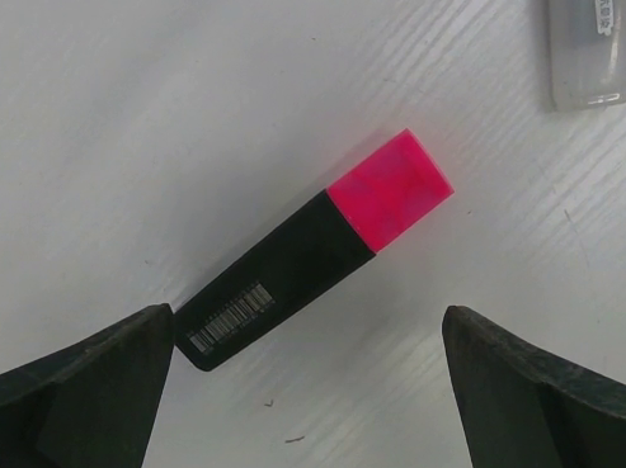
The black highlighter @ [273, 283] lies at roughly 16.2 cm from the camera.
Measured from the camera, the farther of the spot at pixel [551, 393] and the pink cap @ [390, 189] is the pink cap @ [390, 189].
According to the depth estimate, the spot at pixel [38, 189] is 17.1 cm from the camera.
